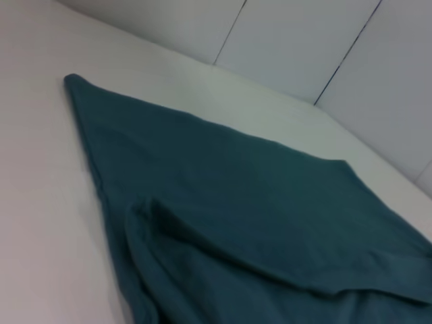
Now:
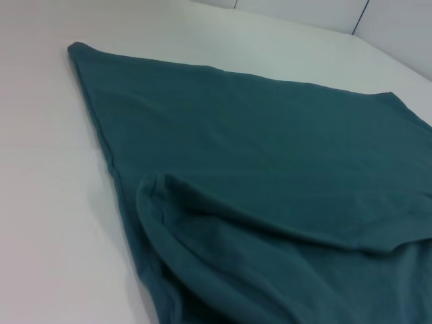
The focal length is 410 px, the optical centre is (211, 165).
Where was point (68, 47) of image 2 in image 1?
[65, 77]
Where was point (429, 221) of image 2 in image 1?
[368, 275]
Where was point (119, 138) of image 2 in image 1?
[107, 165]
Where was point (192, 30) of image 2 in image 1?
[175, 79]
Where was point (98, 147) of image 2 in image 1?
[88, 170]
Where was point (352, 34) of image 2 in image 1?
[314, 104]
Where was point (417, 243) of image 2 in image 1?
[357, 291]
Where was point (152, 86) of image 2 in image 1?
[138, 123]
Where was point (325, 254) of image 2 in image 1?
[279, 290]
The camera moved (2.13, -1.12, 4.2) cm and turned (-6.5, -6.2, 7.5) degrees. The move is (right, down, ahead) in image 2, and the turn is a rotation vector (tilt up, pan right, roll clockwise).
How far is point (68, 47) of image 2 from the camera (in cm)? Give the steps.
In image 1: (65, 77)
Lens distortion: small
Without the rotation = (65, 77) rotated by (6.5, 6.2, -7.5) degrees = (97, 48)
Parallax in x = 97 - 68 = 29 px
Pixels from centre = 97 - 211 = -114 px
Depth = (focal length * move right - pixels from centre * move ahead) / parallax = (410 * 2.13 - (-114) * 4.2) / 29 = (873.3 - (-478.8)) / 29 = 1352.1 / 29 = 46.6 cm
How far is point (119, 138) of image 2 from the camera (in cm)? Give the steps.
In image 1: (107, 165)
Lens distortion: small
Without the rotation = (107, 165) rotated by (6.5, 6.2, -7.5) degrees = (151, 129)
Parallax in x = 151 - 119 = 32 px
Pixels from centre = 151 - 211 = -60 px
Depth = (focal length * move right - pixels from centre * move ahead) / parallax = (410 * 2.13 - (-60) * 4.2) / 32 = (873.3 - (-252)) / 32 = 1125.3 / 32 = 35.2 cm
